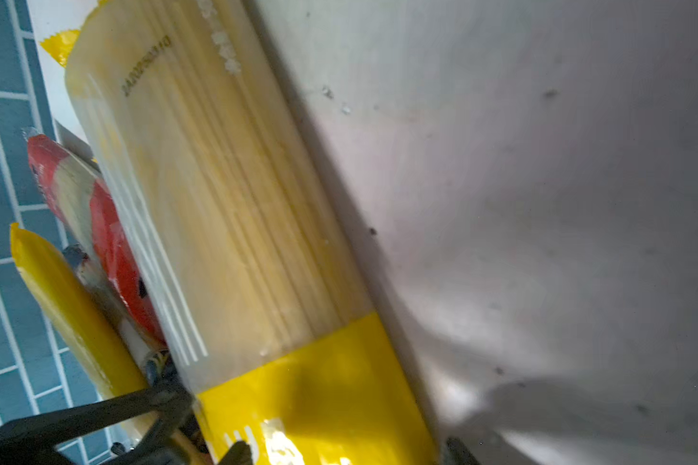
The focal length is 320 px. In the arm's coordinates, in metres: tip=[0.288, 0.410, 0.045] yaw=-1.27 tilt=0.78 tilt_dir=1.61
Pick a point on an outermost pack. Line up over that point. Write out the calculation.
Outermost pack: pixel (321, 418)
Spot straight below the gripper: (337, 456)
Error right in the image ≈ -0.007 m
Error up in the image ≈ 0.009 m
Image right, in the arm's axes = (cos(yaw), sin(yaw)) = (cos(-1.27), sin(-1.27)) = (0.296, -0.955)
Image up, in the arm's axes = (-sin(yaw), cos(yaw)) = (0.955, 0.296)
Move = error right × image right + error up × image up = -0.007 × (0.296, -0.955) + 0.009 × (0.955, 0.296) = (0.007, 0.009) m
Goal = tip + move = (0.288, 0.410) + (0.007, 0.009) = (0.295, 0.419) m
Distance to move = √(0.007² + 0.009²) = 0.011 m
Lined up already (within 0.02 m)? 0.011 < 0.02, so yes
